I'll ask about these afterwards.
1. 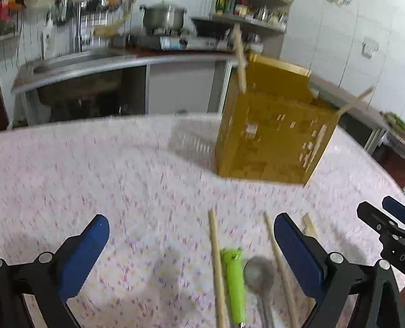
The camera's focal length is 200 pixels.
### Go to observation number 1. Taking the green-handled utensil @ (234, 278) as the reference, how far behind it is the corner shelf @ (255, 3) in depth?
123.4 centimeters

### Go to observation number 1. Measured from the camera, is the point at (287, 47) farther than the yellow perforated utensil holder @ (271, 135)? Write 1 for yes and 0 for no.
1

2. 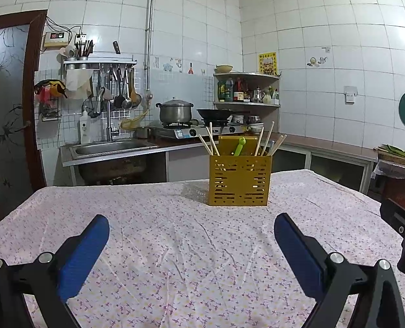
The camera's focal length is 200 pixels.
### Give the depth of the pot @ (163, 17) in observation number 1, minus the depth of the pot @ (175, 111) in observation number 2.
-52.3 centimeters

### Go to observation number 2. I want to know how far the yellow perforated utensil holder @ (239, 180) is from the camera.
47.6 centimeters

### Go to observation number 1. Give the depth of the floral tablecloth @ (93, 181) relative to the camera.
23.9 centimeters

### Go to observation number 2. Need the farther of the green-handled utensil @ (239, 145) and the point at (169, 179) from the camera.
the point at (169, 179)

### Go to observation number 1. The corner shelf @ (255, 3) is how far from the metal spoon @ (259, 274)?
210.2 centimeters

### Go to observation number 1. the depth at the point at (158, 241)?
19.6 centimeters

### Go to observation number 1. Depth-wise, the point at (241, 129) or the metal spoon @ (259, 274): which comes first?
the metal spoon @ (259, 274)

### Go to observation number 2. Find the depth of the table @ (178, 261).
29.3 centimeters

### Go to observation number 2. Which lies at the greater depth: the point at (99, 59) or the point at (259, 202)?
the point at (99, 59)

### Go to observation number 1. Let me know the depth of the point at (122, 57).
74.6 centimeters

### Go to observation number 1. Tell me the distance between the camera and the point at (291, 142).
24.9 centimeters

